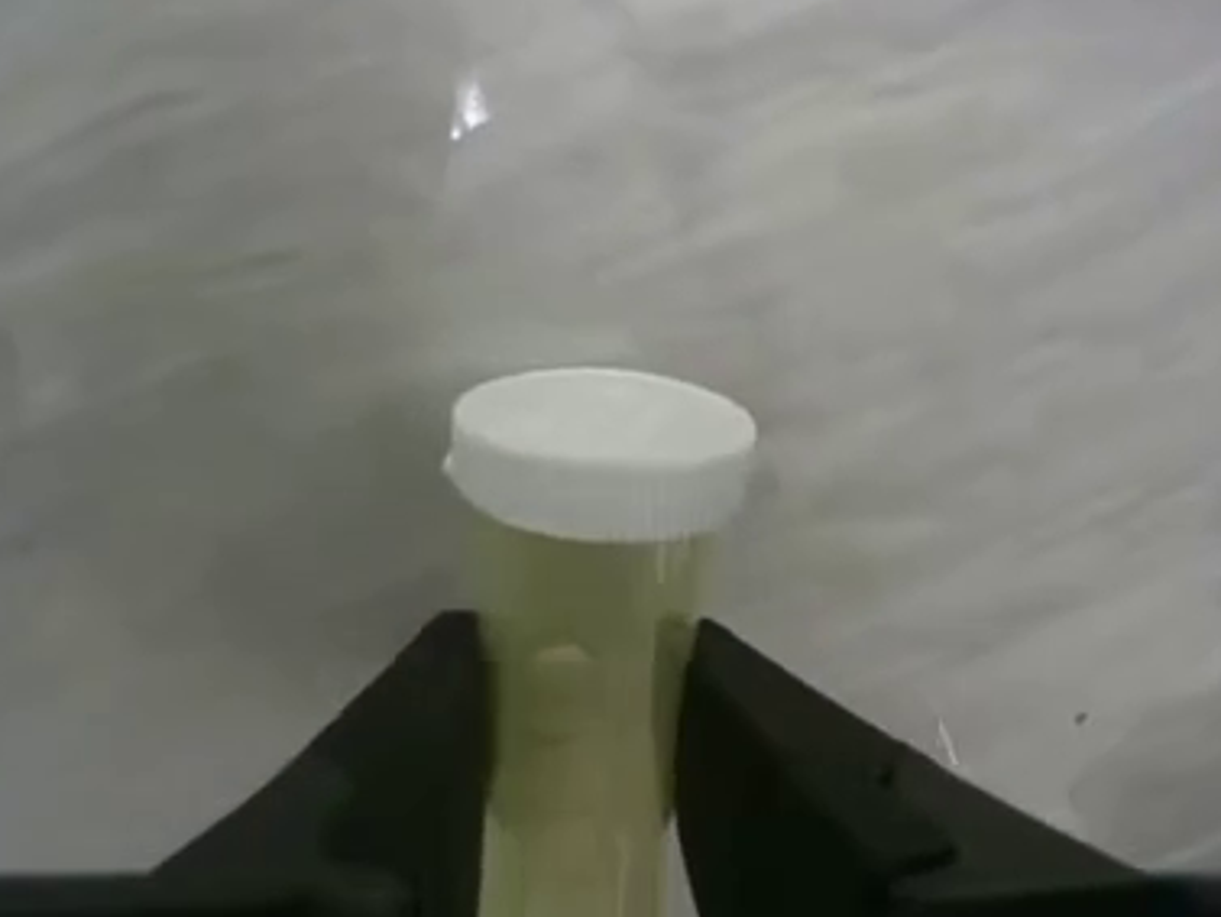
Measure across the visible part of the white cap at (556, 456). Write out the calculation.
Real size ≈ 2.5 cm
Edges: (451, 456), (749, 456)
Size in the image = 749 - 451 = 298 px
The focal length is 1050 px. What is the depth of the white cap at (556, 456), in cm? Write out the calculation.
Distance = focal length × real size / size in the image = 1050 × 2.5 / 298 = 8.8 cm
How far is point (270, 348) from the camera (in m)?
0.097
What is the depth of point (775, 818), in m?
0.074
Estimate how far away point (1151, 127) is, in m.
0.108
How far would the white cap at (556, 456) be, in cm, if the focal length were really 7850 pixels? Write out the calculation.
Distance = focal length × real size / size in the image = 7850 × 2.5 / 298 = 65.9 cm
